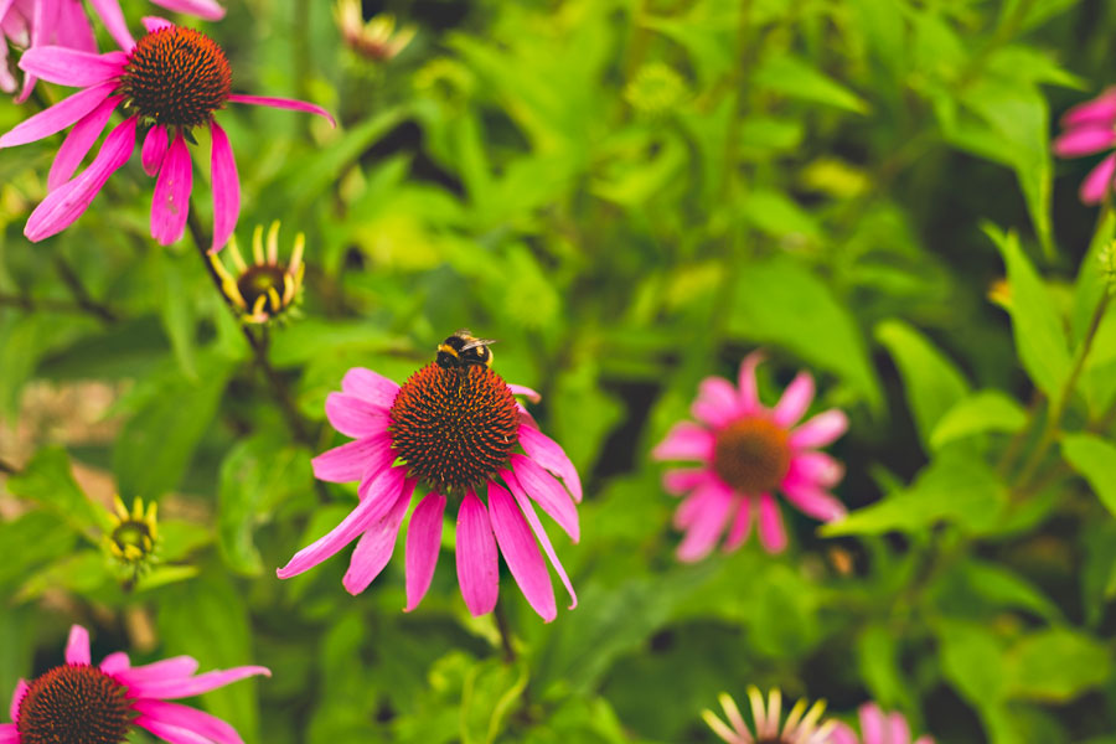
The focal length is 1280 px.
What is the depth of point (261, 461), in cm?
40.7
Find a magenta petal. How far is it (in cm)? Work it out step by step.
Location: (521, 552)
Edges: (490, 482), (551, 619)
Span in the image = sqrt((551 - 490)^2 + (619 - 482)^2) = 150 px
Real span: about 3.6 cm
Distance = focal length * real span / span in the image = 1280 * 3.6 / 150 = 30.7 cm
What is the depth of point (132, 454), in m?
0.447
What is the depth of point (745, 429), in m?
0.565
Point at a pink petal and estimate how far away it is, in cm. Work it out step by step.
Location: (195, 683)
Edges: (129, 693), (269, 670)
Span in the image = sqrt((269 - 129)^2 + (693 - 670)^2) = 142 px
Real span: about 3.8 cm
Distance = focal length * real span / span in the image = 1280 * 3.8 / 142 = 34.3 cm
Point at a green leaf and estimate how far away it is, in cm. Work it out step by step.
Location: (923, 375)
Edges: (894, 320), (943, 413)
Span in the image = sqrt((943 - 894)^2 + (413 - 320)^2) = 105 px
Real span: about 3.9 cm
Distance = focal length * real span / span in the image = 1280 * 3.9 / 105 = 47.5 cm
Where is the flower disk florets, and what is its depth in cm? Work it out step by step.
Location: (454, 425)
Edges: (392, 447), (515, 406)
Span in the image = sqrt((515 - 392)^2 + (447 - 406)^2) = 130 px
Real span: about 3.2 cm
Distance = focal length * real span / span in the image = 1280 * 3.2 / 130 = 31.5 cm
